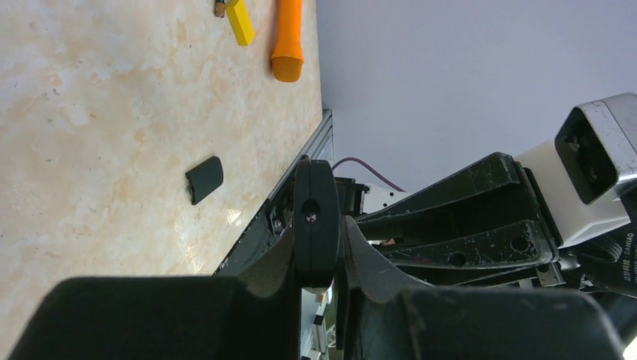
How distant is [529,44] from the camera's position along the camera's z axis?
64.3cm

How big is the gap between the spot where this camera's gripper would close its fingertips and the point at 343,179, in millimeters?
431

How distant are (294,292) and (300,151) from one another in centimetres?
58.6

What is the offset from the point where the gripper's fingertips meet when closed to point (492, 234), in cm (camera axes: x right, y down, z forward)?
(9.2, 1.1, 2.8)

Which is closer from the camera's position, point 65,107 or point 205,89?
point 65,107

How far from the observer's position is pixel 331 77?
2.620 feet

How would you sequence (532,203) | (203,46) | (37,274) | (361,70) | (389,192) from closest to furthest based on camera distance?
(532,203), (37,274), (203,46), (389,192), (361,70)

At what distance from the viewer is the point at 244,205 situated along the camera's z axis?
476 millimetres

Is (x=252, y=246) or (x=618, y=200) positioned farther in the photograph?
(x=252, y=246)

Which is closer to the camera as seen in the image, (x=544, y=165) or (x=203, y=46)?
(x=544, y=165)

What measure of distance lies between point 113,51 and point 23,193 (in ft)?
0.392

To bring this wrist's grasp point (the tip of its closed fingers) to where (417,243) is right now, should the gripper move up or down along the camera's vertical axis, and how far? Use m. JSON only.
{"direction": "down", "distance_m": 0.022}

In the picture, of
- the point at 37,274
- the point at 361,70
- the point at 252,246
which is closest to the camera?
the point at 37,274

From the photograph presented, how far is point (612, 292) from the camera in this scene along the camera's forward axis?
0.204 m

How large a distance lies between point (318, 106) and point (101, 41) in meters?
0.548

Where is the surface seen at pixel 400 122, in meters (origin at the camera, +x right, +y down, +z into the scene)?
(0.193, -0.144, 0.815)

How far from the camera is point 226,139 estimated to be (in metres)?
0.410

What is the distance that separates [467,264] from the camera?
0.587 ft

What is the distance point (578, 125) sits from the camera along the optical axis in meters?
0.158

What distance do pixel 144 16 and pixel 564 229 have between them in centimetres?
33.9

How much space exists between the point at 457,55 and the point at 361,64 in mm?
209

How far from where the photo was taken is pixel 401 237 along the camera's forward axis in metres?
0.214

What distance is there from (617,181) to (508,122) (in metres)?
0.683

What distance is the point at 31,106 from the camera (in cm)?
19.9

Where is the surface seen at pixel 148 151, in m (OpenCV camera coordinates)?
(-0.158, -0.026, 0.291)

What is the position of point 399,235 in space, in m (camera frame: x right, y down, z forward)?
(0.049, 0.037, 0.213)

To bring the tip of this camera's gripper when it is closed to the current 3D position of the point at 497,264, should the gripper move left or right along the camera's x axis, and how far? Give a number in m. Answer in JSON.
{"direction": "right", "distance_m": 0.092}
